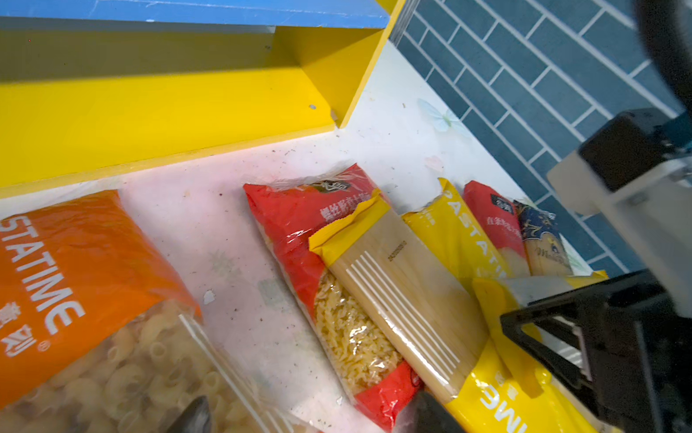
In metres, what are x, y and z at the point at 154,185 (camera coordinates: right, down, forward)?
(-0.190, -0.028, 0.273)

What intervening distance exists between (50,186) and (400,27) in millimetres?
717

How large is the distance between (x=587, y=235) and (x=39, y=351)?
2.340 ft

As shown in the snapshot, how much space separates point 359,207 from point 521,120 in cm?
47.5

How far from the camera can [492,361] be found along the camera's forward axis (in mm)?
249

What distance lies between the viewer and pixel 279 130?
0.372 meters

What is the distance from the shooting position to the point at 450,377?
0.232 meters

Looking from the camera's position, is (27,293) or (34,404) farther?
(27,293)

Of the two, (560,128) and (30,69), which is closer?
(30,69)

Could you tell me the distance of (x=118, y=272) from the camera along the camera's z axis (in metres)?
0.162

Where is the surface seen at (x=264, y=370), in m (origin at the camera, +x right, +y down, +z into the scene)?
(-0.067, 0.117, 0.228)

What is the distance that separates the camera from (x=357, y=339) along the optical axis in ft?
0.773

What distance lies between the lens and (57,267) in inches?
5.85

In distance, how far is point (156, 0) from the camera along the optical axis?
192mm

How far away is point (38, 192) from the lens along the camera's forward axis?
22.4 centimetres

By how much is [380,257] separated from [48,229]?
233mm

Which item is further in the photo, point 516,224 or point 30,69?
point 516,224
